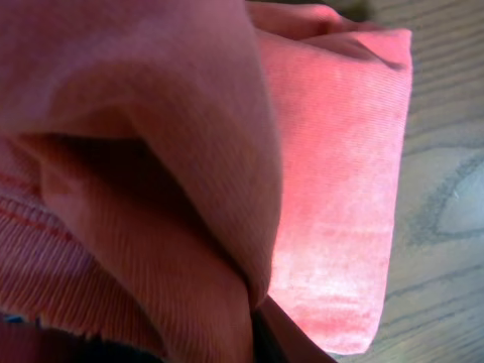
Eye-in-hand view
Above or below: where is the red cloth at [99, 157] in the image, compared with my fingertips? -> above
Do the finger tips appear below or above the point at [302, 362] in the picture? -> above
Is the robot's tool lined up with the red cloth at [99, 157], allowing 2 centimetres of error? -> nope
